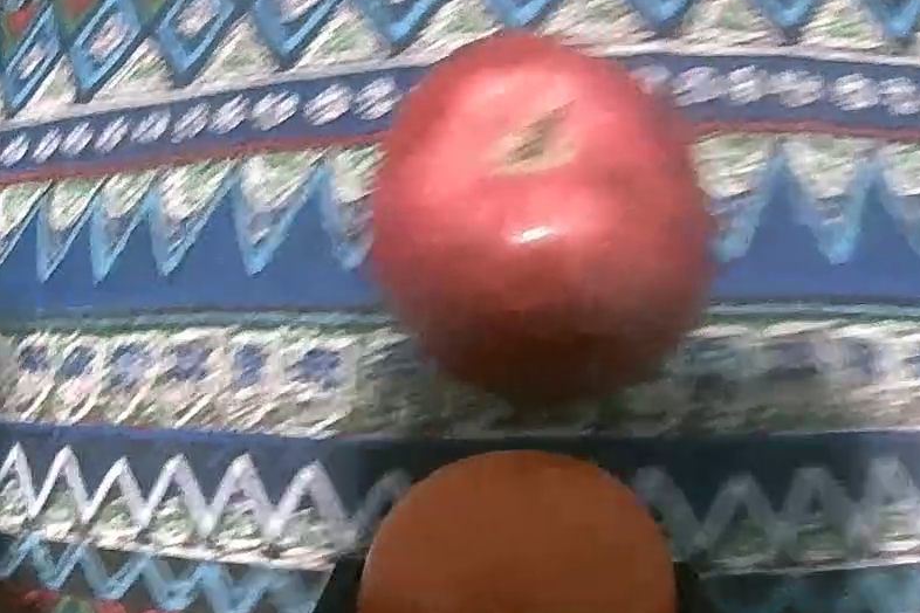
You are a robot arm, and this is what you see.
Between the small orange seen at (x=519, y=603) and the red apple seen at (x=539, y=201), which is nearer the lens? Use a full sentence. Between the red apple seen at (x=539, y=201) and the small orange seen at (x=519, y=603), the lens is nearest to the small orange.
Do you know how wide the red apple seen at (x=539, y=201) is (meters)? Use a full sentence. The red apple seen at (x=539, y=201) is approximately 0.060 meters in width.
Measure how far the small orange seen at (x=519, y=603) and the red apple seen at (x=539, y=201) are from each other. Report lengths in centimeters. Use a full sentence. The small orange seen at (x=519, y=603) and the red apple seen at (x=539, y=201) are 6.0 centimeters apart.
